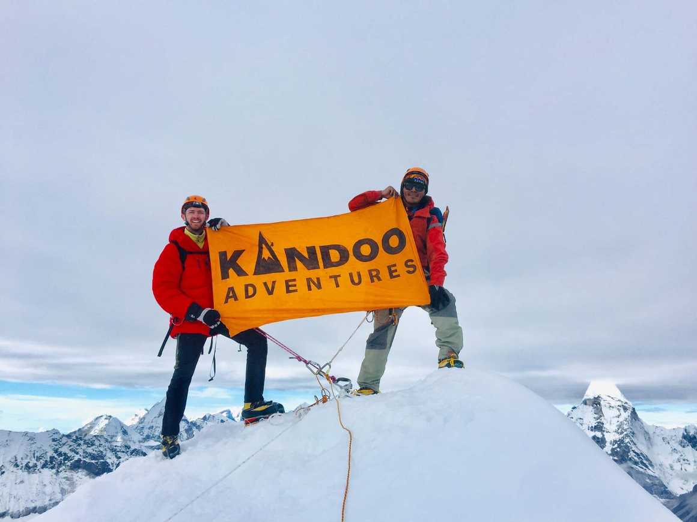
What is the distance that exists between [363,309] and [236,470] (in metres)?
3.52

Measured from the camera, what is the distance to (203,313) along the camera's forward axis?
6.36m

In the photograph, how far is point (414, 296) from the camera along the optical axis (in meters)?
7.29

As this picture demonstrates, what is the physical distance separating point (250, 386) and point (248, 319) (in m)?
1.16

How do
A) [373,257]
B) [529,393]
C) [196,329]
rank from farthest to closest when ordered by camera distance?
[373,257] → [196,329] → [529,393]

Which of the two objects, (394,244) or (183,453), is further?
(394,244)

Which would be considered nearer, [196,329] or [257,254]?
[196,329]

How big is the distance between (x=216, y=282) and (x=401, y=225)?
3.79 metres

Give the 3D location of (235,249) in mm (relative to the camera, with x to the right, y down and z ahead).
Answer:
(-2229, -219, 7578)

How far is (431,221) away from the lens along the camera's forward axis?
7758 mm

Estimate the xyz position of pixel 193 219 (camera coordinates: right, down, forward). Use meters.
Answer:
(-2.86, -0.76, 7.12)

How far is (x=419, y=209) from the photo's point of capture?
796 cm

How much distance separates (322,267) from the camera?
7660 millimetres

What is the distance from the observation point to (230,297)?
23.4ft

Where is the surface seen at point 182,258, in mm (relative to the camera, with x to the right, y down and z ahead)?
(-2961, -48, 6863)

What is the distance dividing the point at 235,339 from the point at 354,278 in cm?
249

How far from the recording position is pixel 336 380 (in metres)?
6.19

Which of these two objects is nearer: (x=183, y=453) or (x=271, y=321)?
(x=183, y=453)

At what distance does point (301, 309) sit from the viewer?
734cm

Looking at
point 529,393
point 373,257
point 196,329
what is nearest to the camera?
point 529,393

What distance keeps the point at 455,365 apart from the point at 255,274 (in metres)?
4.06

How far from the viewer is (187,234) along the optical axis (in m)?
7.13

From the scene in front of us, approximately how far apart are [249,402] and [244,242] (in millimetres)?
3036
